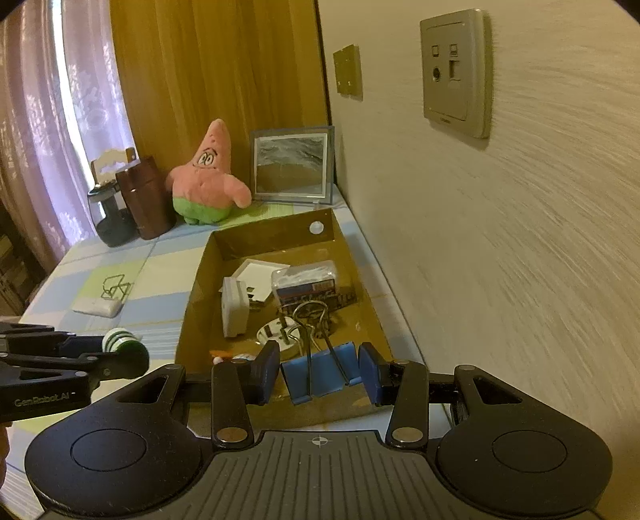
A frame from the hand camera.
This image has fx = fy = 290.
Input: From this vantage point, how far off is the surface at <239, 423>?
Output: 61mm
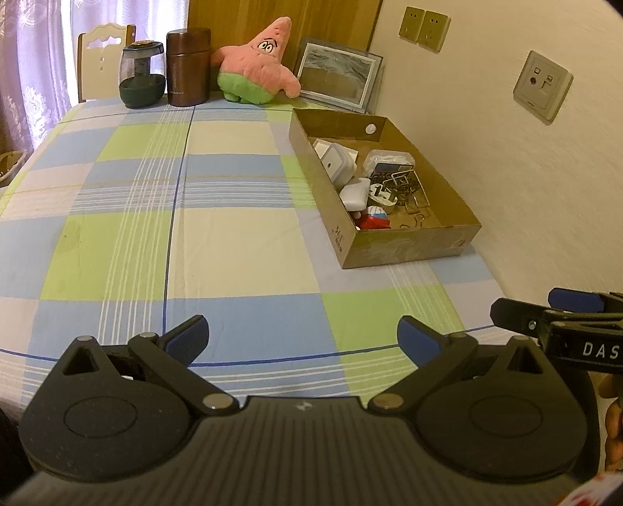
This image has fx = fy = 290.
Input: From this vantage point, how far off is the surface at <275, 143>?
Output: 537mm
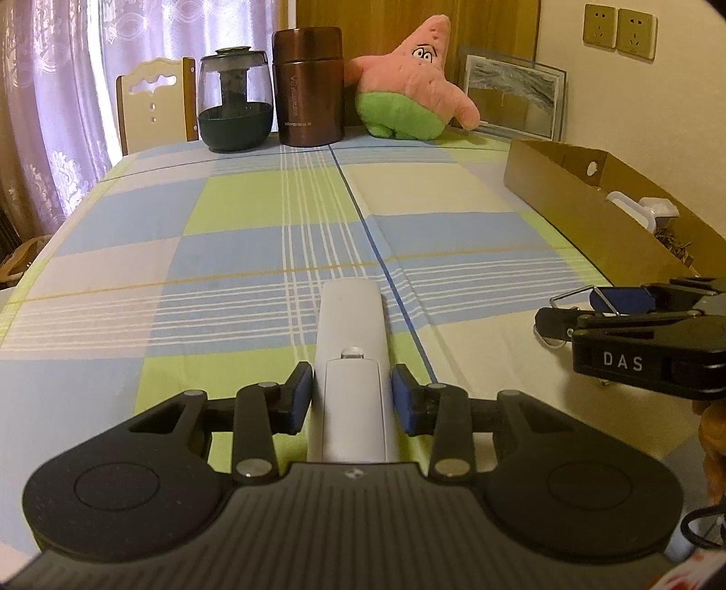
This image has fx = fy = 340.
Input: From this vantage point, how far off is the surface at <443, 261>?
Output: 268mm
